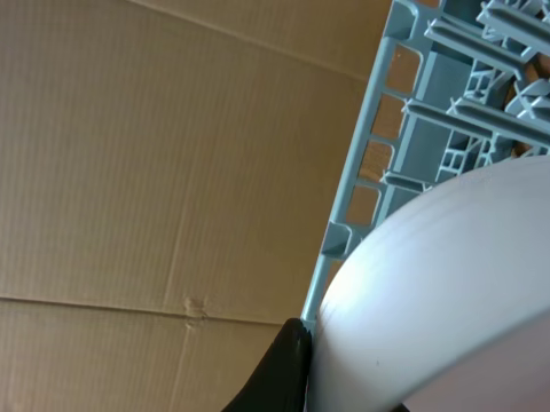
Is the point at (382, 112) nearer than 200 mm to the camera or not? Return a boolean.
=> false
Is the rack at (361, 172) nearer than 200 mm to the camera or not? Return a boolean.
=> false
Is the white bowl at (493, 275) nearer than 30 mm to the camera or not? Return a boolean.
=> false
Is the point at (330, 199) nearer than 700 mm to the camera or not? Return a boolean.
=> true
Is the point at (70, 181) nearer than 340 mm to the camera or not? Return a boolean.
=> false
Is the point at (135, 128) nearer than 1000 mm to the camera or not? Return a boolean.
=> true
